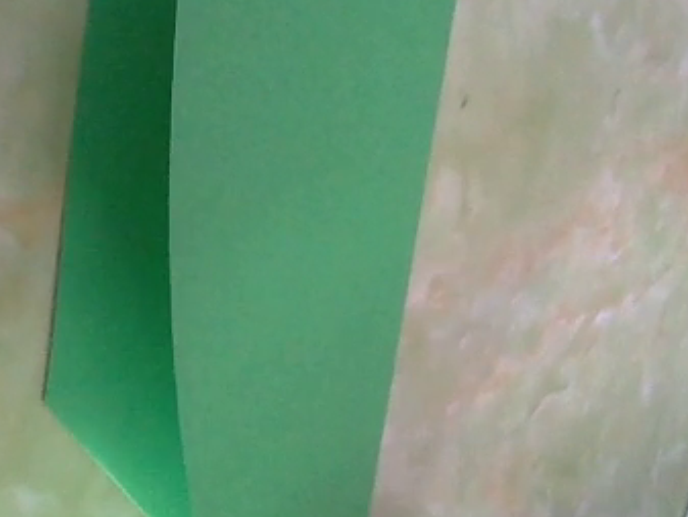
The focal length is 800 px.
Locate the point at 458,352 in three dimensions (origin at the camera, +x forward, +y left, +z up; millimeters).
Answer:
(239, -34, -28)

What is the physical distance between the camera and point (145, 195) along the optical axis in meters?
0.146

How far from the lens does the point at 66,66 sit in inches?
5.13

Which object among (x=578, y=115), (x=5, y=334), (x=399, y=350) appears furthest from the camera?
(x=578, y=115)

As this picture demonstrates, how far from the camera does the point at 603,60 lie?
271 mm

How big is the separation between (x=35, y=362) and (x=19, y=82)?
0.153 ft

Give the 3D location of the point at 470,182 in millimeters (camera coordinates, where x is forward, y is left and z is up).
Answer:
(226, -35, 21)

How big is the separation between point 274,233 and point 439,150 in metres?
0.066

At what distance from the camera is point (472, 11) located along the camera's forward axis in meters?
0.211

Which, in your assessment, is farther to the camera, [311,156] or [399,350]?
[399,350]

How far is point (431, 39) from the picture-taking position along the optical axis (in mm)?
199

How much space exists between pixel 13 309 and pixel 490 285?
15.2 centimetres

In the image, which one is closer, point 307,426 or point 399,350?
point 307,426

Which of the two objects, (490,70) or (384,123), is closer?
(384,123)

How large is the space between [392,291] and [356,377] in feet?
0.078

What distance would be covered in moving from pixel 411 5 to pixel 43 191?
0.326ft

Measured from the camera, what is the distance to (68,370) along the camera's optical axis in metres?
0.139

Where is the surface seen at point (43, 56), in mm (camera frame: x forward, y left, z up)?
(127, 48, 32)

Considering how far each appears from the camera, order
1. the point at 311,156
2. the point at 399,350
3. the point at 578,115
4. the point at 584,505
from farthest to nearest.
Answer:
the point at 584,505, the point at 578,115, the point at 399,350, the point at 311,156

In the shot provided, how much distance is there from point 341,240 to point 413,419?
0.233 feet

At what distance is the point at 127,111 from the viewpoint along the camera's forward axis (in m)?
0.140

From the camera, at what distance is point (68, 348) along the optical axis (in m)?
0.139

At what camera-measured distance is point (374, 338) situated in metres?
0.198
